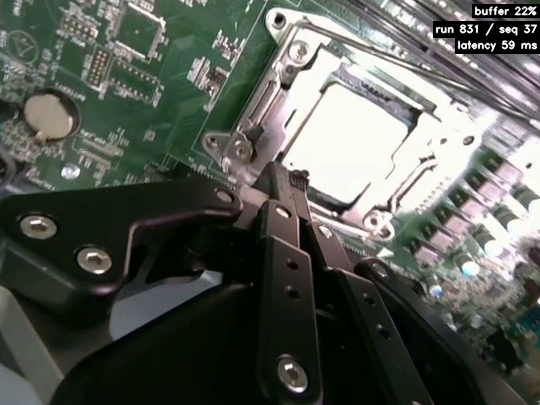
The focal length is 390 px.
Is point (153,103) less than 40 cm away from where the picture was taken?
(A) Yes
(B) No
(A) Yes
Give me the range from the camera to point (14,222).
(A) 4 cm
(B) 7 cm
(B) 7 cm
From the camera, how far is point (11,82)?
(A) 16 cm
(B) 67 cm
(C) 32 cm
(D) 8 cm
(A) 16 cm
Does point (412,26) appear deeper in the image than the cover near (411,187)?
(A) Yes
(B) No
(B) No
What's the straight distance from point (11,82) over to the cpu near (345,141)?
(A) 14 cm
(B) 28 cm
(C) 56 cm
(A) 14 cm
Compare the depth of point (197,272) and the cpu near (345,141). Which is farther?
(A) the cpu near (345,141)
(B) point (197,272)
(A) the cpu near (345,141)
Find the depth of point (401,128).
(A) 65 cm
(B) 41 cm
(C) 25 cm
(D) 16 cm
(D) 16 cm
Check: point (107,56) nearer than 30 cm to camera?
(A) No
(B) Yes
(B) Yes
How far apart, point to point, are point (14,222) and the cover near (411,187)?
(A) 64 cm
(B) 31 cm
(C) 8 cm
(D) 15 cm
(D) 15 cm
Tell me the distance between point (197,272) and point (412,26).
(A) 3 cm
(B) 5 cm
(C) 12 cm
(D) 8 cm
(C) 12 cm
